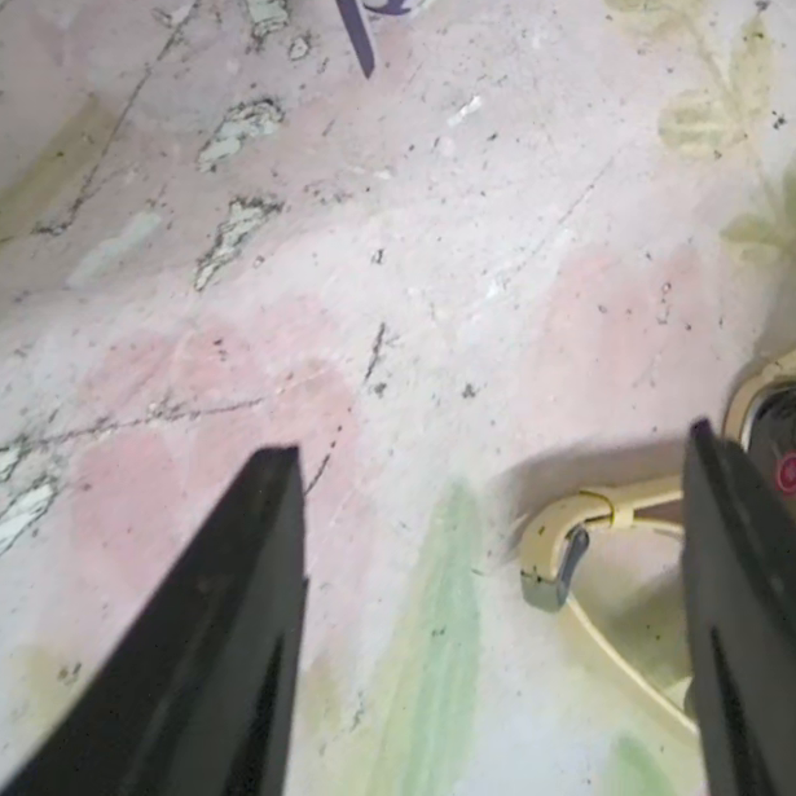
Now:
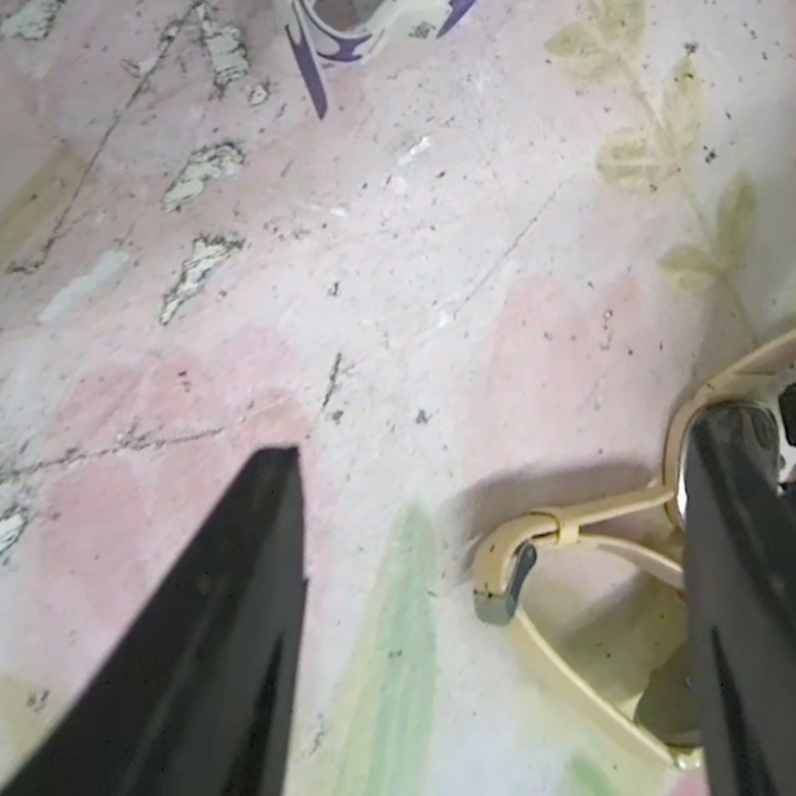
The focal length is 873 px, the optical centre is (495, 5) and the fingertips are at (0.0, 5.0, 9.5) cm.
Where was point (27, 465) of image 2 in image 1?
[56, 434]
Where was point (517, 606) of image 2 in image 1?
[567, 591]
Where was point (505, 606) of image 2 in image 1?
[555, 592]
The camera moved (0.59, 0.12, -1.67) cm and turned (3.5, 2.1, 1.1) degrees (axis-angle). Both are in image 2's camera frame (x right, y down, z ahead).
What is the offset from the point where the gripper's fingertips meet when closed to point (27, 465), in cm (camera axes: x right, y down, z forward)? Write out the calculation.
Same point in image 1: (56, 434)
Lens distortion: small
With the camera's turn undone = (56, 434) rotated by (-3.5, -2.1, -1.1) degrees = (9, 521)
Disparity in y = 521 − 465 = 56 px
Pixels from centre = 521 − 5 = 516 px
Depth = (focal length × move down − pixels from centre × move ahead) / disparity = (873 × 0.12 − 516 × (-1.67)) / 56 = (104.76 − (-861.72)) / 56 = 966.48 / 56 = 17.3 cm
Right of the camera ≈ -9.3 cm
Down from the camera ≈ 8.6 cm
Offset = (right, down, depth) − fingertips = (-9.3, 8.6, 17.3) − (0.0, 5.0, 9.5) = (-9.3, 3.6, 7.8) cm
Between the fingers? no
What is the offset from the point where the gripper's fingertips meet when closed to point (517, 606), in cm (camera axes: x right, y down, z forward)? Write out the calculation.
Same point in image 1: (567, 591)
Lens distortion: small
With the camera's turn undone = (567, 591) rotated by (-3.5, -2.1, -1.1) degrees = (550, 669)
Disparity in y = 669 − 606 = 63 px
Pixels from centre = 669 − 5 = 664 px
Depth = (focal length × move down − pixels from centre × move ahead) / disparity = (873 × 0.12 − 664 × (-1.67)) / 63 = (104.76 − (-1108.88)) / 63 = 1213.64 / 63 = 19.3 cm
Right of the camera ≈ 0.5 cm
Down from the camera ≈ 12.4 cm
Offset = (right, down, depth) − fingertips = (0.5, 12.4, 19.3) − (0.0, 5.0, 9.5) = (0.5, 7.4, 9.8) cm
Between the fingers? no
